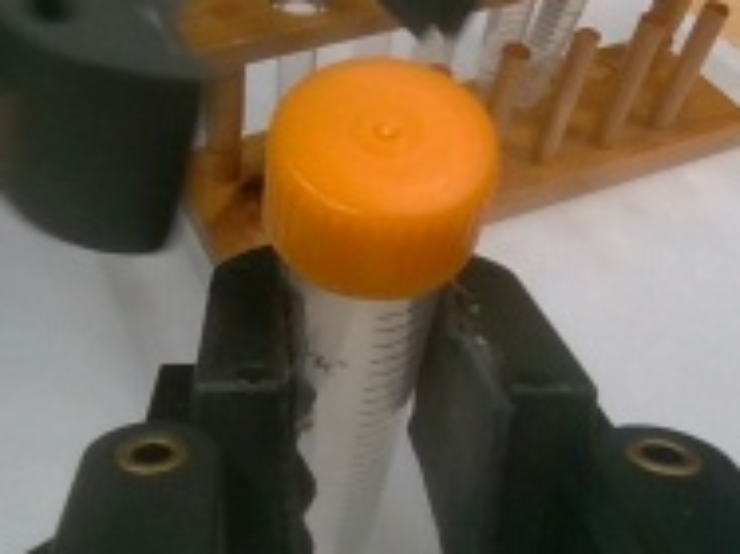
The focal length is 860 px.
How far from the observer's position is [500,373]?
7.6 cm

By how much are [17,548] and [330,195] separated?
0.216 meters

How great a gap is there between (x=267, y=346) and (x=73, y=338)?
231 mm

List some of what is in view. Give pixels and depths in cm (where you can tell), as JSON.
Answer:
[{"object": "wooden tube rack", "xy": [603, 57]}, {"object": "orange cap", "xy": [381, 176], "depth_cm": 6.0}, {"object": "clear graduated tube", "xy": [358, 397]}]

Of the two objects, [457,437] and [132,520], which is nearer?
[132,520]

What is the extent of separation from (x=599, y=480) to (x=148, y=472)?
0.035 m

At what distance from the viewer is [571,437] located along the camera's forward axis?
0.252 feet

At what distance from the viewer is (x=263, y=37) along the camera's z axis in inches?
10.48

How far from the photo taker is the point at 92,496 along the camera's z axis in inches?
2.44

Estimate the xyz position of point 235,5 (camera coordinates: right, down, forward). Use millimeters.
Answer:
(-44, -87, 274)

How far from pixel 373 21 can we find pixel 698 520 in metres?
0.242

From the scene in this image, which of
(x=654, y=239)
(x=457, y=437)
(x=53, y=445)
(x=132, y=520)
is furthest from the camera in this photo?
(x=654, y=239)

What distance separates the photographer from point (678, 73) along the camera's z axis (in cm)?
35.1

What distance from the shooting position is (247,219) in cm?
31.0

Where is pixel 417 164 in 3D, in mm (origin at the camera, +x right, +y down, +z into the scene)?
(3, -8, 61)

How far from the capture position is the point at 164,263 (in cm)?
31.1

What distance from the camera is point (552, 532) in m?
0.081

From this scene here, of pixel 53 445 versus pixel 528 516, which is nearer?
pixel 528 516
